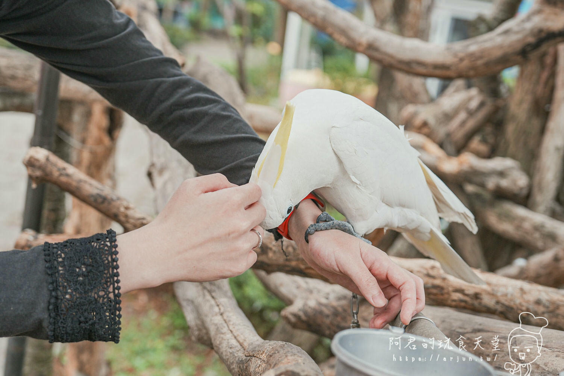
What's the physical length of the black lace cuff in millimetres?
78 mm
Can you tell how far the black lace cuff is from the camera in millimetres?
502 mm
